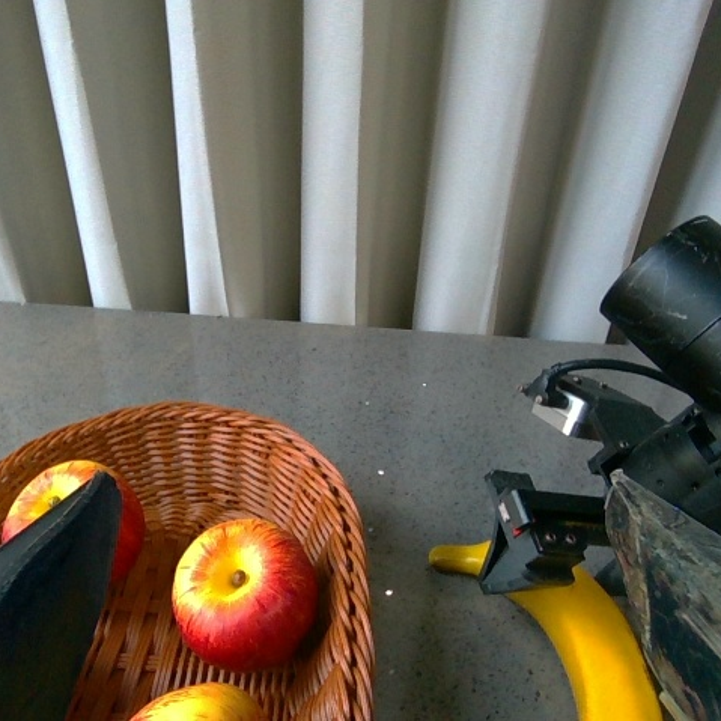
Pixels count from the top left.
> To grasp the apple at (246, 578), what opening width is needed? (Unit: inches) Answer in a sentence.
To fit around the apple at (246, 578), the fingers should spread 2.7 in.
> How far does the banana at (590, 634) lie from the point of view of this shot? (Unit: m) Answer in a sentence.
Along the camera's viewing axis, the banana at (590, 634) is 0.303 m out.
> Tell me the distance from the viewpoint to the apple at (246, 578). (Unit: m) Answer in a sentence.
The estimated depth of the apple at (246, 578) from the camera is 0.282 m.
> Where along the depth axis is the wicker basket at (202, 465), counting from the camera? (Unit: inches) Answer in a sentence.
From the viewpoint of this photo, the wicker basket at (202, 465) is 16.2 in away.
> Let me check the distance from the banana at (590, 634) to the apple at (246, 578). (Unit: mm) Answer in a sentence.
The real-world distance between the banana at (590, 634) and the apple at (246, 578) is approximately 178 mm.
